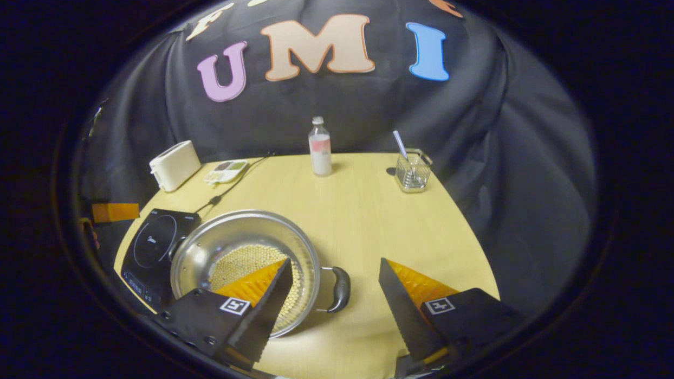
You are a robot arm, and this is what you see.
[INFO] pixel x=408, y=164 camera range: 0.418m
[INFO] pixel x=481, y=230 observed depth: 0.606m
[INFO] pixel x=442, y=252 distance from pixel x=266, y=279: 0.325m
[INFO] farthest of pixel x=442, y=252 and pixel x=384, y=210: Pixel x=384, y=210
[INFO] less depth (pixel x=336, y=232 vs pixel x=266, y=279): Pixel x=266, y=279
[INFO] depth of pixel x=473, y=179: 0.633m
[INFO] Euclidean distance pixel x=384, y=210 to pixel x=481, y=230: 0.643m
